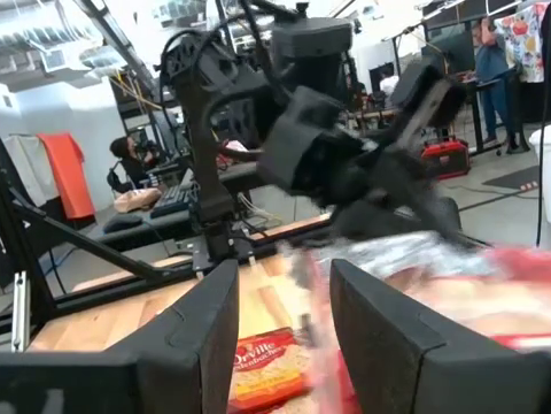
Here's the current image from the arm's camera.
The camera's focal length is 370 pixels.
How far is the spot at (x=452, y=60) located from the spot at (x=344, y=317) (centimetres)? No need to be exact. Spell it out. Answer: four hundred fifty-five centimetres
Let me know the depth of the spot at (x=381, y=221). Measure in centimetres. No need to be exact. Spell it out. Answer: twenty-five centimetres
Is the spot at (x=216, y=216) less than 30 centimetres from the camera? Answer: no
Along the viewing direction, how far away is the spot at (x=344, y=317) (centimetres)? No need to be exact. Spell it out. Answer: nine centimetres
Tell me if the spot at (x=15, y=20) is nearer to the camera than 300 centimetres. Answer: no
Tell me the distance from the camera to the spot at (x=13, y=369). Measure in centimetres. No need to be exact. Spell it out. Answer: three centimetres
